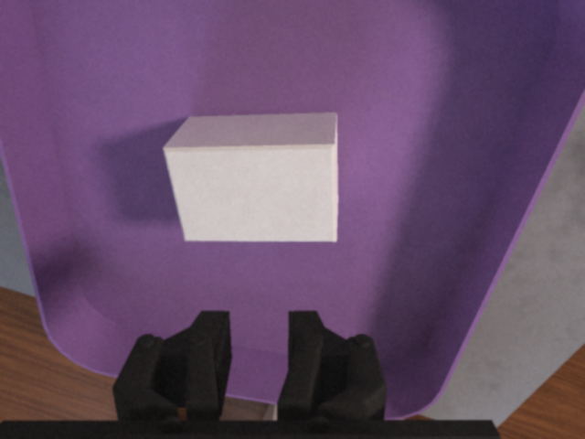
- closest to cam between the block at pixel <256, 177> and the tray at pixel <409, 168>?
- The block.
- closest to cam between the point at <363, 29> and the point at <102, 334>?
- The point at <363, 29>.
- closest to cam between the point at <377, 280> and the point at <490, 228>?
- The point at <490, 228>.
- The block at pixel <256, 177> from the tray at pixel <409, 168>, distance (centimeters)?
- 8.1 cm.
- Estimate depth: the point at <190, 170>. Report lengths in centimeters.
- 19.1 cm.
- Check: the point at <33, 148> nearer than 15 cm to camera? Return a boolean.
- False
